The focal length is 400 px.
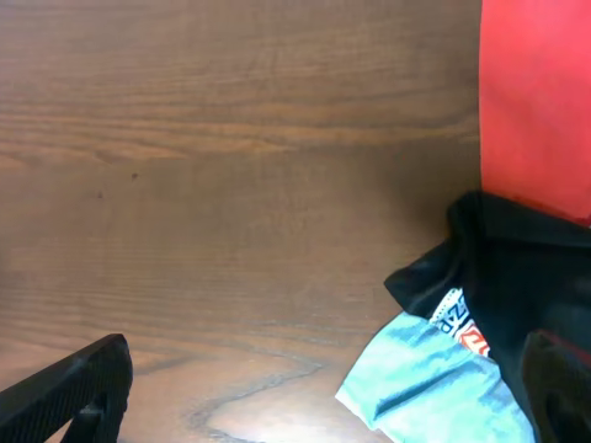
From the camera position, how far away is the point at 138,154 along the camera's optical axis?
0.393m

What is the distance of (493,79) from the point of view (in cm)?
32.5

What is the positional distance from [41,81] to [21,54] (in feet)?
0.174

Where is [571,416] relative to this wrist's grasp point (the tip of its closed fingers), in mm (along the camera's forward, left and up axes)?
(-16, -51, -6)

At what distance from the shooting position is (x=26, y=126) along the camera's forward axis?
43.8 cm

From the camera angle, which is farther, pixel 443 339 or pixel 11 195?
pixel 11 195

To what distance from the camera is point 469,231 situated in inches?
11.45

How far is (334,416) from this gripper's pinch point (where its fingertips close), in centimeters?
22.1

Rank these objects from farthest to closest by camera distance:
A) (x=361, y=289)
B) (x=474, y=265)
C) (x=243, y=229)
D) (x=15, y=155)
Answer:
(x=15, y=155)
(x=243, y=229)
(x=361, y=289)
(x=474, y=265)

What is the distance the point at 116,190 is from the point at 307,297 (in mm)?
212

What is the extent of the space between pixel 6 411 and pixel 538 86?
1.231ft

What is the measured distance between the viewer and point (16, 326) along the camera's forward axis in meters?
0.372

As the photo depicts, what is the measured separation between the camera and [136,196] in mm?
381

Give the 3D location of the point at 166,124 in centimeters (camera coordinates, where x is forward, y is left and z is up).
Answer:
(39.5, 12.4, 9.4)

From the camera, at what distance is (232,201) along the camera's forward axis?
356 millimetres

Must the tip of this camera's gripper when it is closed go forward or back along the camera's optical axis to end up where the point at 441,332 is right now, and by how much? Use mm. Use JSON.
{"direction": "forward", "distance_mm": 181}

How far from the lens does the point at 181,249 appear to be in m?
0.354

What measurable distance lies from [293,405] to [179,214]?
0.188 m

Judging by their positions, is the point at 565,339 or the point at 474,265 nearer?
the point at 565,339

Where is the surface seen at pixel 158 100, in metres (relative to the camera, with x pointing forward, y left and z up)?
(0.407, 0.136, 0.121)

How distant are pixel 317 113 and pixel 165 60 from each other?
0.177m

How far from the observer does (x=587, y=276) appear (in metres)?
0.249

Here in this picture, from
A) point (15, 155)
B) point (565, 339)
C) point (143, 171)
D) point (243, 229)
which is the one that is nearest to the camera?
point (565, 339)

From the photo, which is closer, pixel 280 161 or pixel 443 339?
pixel 443 339

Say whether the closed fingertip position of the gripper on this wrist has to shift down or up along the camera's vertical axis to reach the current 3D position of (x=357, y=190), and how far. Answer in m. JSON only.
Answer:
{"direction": "up", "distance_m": 0.061}

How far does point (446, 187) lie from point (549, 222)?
78 mm

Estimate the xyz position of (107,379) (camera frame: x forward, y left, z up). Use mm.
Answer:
(90, 41, -35)
